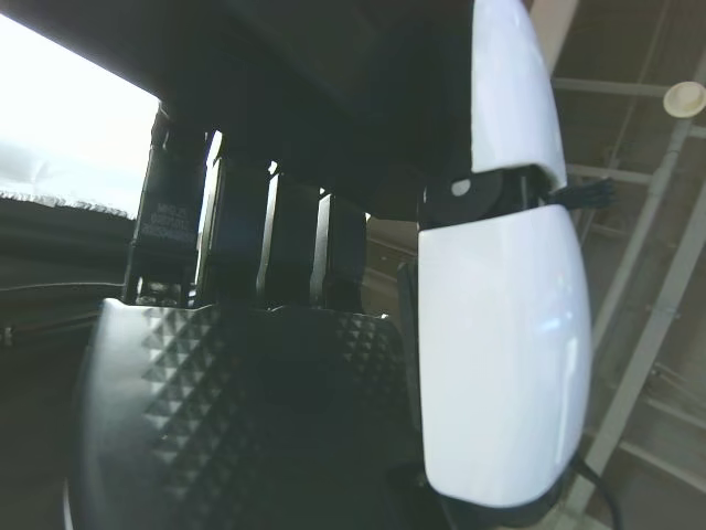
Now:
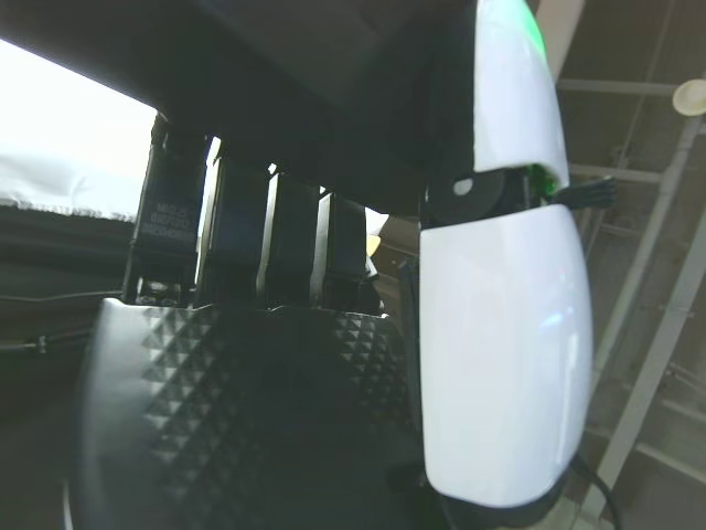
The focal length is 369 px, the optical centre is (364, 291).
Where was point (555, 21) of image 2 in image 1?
[549, 20]
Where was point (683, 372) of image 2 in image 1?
[668, 372]
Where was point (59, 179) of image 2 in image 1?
[23, 165]
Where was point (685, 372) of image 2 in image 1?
[670, 372]
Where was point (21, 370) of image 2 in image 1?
out of view
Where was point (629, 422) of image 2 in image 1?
[614, 420]
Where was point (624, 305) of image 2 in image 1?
[612, 305]
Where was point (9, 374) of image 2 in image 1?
out of view
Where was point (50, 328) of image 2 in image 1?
[20, 319]
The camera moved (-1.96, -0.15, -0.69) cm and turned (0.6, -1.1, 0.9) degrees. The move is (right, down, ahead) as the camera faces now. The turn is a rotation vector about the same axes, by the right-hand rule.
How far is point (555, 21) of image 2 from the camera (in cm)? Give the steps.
Same point in image 1: (549, 20)
Lens distortion: too large to triangulate
Depth ~ 190.5 cm
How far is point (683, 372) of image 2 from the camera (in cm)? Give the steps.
Same point in image 1: (668, 372)
Lens distortion: too large to triangulate
Depth ~ 187.3 cm
